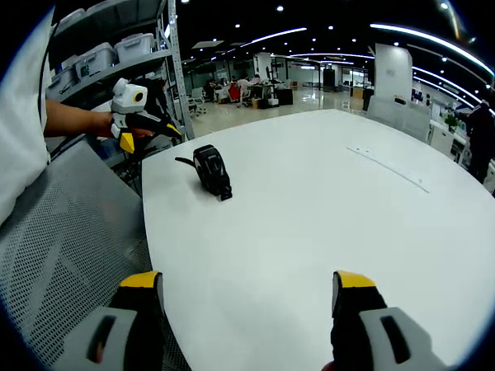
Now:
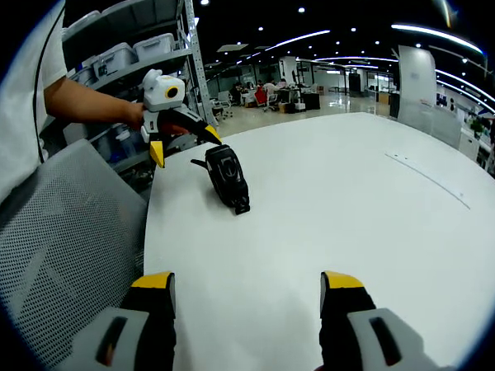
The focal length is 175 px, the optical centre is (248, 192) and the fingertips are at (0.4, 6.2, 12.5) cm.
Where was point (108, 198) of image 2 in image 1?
[107, 195]
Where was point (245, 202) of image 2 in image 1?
[228, 190]
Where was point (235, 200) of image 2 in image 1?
[220, 189]
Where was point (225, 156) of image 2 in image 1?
[211, 154]
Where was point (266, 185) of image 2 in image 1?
[245, 178]
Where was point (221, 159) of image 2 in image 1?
[208, 157]
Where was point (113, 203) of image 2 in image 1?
[115, 199]
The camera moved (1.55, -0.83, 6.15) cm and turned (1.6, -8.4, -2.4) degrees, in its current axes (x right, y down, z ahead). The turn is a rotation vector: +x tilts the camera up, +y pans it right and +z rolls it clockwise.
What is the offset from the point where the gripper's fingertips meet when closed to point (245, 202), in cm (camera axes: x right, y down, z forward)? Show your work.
In image 1: (228, 190)
Lens distortion: too large to triangulate
Depth by eye ≈ 25.6 cm
Right of the camera = (x - centre x) * depth / focal length = (245 - 248) * 25.6 / 175 = -0.4 cm
Down from the camera = (y - centre y) * depth / focal length = (202 - 192) * 25.6 / 175 = 1.5 cm
From the fingertips = (right, down, depth) - fingertips = (-0.4, 1.5, 25.6) - (0.4, 6.2, 12.5) = (-0.8, -4.7, 13.1) cm
Would closing now pinch that exact spot? no
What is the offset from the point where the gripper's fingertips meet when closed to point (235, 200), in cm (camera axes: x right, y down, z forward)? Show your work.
In image 1: (220, 189)
Lens distortion: small
Corrected for the turn = (220, 189) rotated by (-1.6, 8.4, 2.4) degrees = (246, 193)
Shift in x = 246 - 235 = 11 px
Pixels from centre = 246 - 248 = -2 px
Depth = (focal length * move right - pixels from centre * move ahead) / shift = (175 * 1.55 - (-2) * 6.15) / 11 = (271.25 - (-12.3)) / 11 = 283.55 / 11 = 25.8 cm
Right of the camera = (x - centre x) * depth / focal length = (235 - 248) * 25.8 / 175 = -1.9 cm
Down from the camera = (y - centre y) * depth / focal length = (200 - 192) * 25.8 / 175 = 1.2 cm
From the fingertips = (right, down, depth) - fingertips = (-1.9, 1.2, 25.8) - (0.4, 6.2, 12.5) = (-2.3, -5.0, 13.3) cm
Would closing now pinch that exact spot? no
